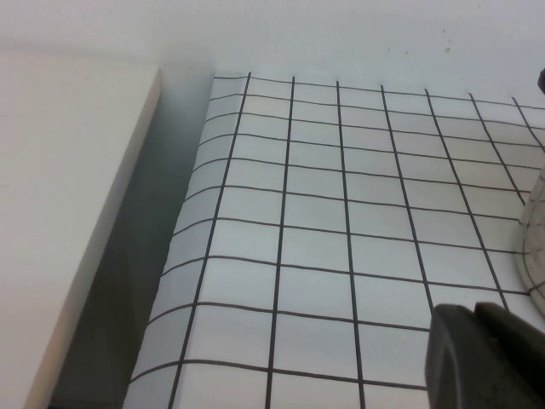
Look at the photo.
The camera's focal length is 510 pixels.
1. What's the camera depth reading for the surface at 450,233? Roughly is fine.
367 millimeters
2. Say which is more distant from the camera: the surface at 166,142 or the surface at 207,370.
The surface at 166,142
3. From the camera, how far is the surface at 286,106? Roughly is fine.
493 millimeters
4. Camera-to-surface at 71,72 range? Roughly is fine.
516 millimeters
5. What's the distance from my viewpoint to the surface at 503,291? Roughly is fine.
327 millimeters
6. At what distance from the camera does the surface at 249,221 appear? Roughly is fine.
360 millimeters
7. If you stretched a string from the surface at 71,72 straight to the surface at 286,106, how long would it be? Roughly is fine.
220 millimeters
